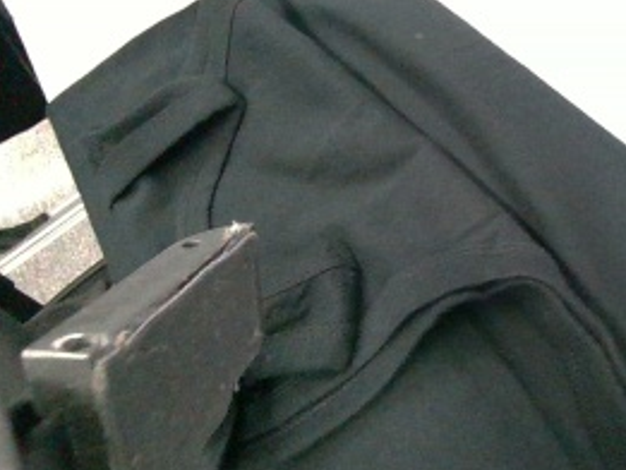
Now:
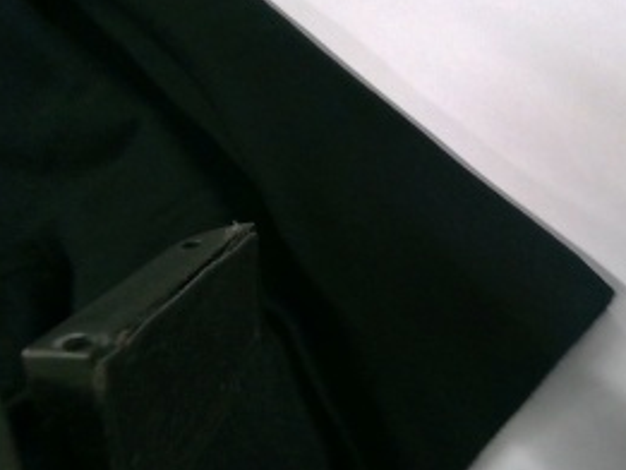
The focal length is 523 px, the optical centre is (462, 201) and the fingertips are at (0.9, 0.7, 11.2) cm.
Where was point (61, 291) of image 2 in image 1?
[356, 288]
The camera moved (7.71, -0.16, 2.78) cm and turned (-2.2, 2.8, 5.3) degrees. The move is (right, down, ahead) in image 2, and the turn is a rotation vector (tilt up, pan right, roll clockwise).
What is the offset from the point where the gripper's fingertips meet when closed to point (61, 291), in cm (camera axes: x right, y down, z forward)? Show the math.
Match in image 1: (356, 288)
Lens distortion: small
Corrected for the turn = (356, 288) rotated by (2.2, -2.8, -5.3) degrees = (338, 279)
Shift in x = 338 - 61 = 277 px
Pixels from centre = 338 - 462 = -124 px
Depth = (focal length · move right - pixels from centre · move ahead) / shift = (523 · 7.71 - (-124) · 2.78) / 277 = (4032.33 - (-344.72)) / 277 = 4377.05 / 277 = 15.8 cm
Right of the camera ≈ -12.3 cm
Down from the camera ≈ 2.8 cm
From the fingertips = (right, down, depth) - fingertips = (-12.3, 2.8, 15.8) - (0.9, 0.7, 11.2) = (-13.2, 2.1, 4.6) cm
Is that point where the fingertips would close? no
